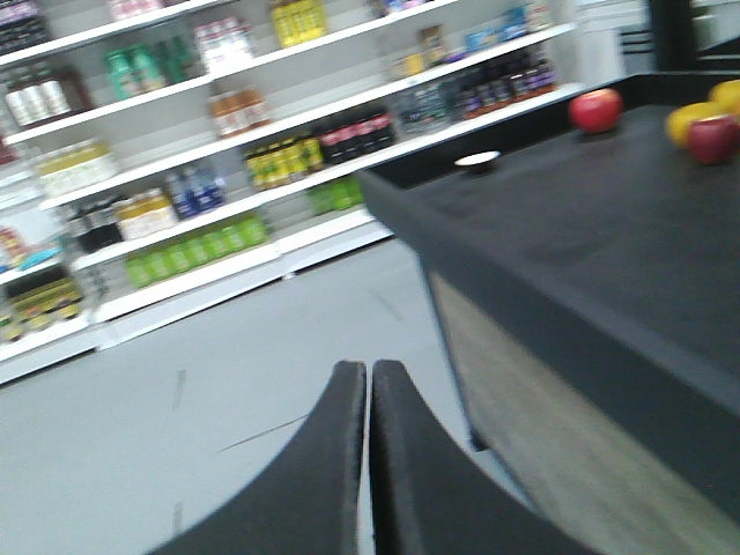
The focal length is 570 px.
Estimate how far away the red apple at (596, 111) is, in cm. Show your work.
Actual span ≈ 8.8 cm
Edge pixels: (591, 91), (601, 131)
Apparent span = √((601 − 591)² + (131 − 91)²) = 41 px
Depth = focal length × actual span / apparent span = 570 × 8.8 / 41 = 122.3 cm
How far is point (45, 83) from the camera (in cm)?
243.2
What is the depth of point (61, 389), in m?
2.475
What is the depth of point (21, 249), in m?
2.809
